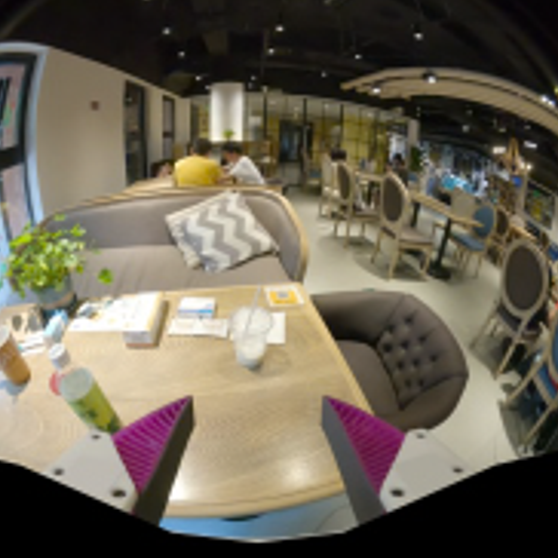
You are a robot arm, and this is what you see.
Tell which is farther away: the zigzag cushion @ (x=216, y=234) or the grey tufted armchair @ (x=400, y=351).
the zigzag cushion
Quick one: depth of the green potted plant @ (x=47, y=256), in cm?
52 centimeters
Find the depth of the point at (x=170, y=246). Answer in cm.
152 centimeters
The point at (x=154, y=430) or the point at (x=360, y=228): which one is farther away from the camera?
the point at (x=360, y=228)
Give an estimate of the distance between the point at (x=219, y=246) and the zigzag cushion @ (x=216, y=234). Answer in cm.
7 centimeters
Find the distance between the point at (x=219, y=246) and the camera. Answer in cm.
134 centimeters
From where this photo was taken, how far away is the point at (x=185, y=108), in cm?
503 centimeters
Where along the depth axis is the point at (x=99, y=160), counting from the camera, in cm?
225 centimeters
